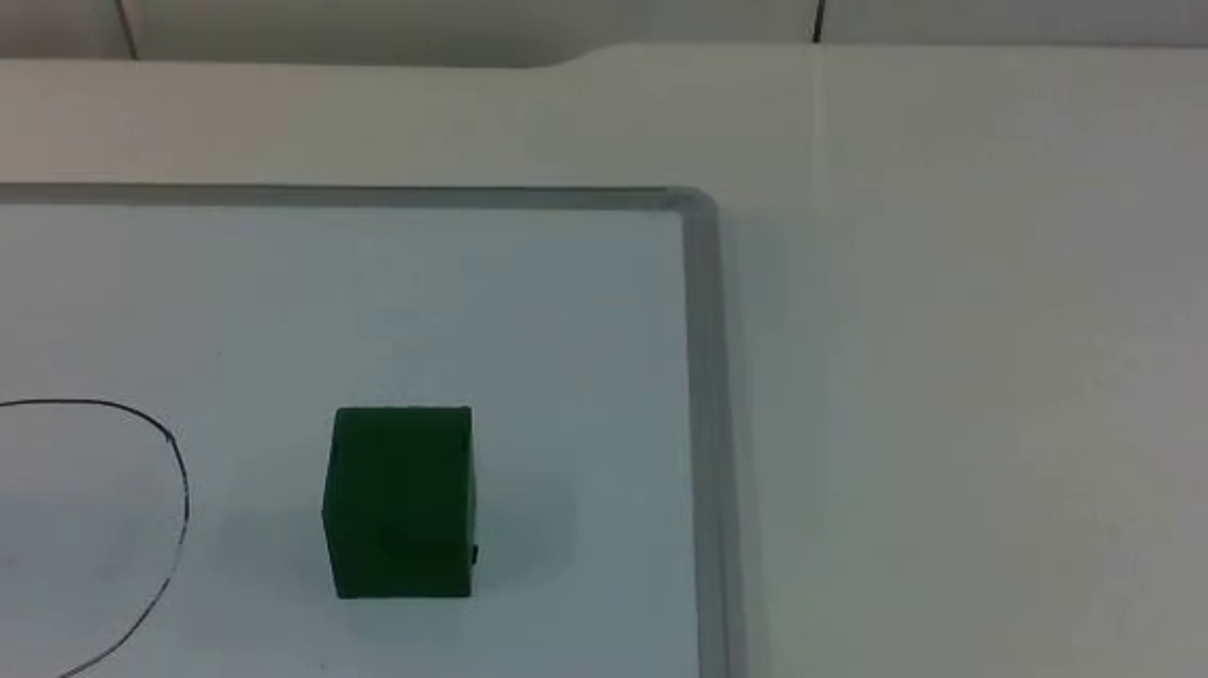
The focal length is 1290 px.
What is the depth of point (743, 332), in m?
0.567
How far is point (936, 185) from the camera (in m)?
0.632
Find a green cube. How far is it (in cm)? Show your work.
Position in the image: (403, 502)
Endpoints: (398, 409), (398, 598)
Apparent span = 598 - 409 = 189 px
Real span ≈ 6.8 cm
Depth = focal length × real span / apparent span = 1290 × 6.8 / 189 = 46.4 cm
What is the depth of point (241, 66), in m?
0.726
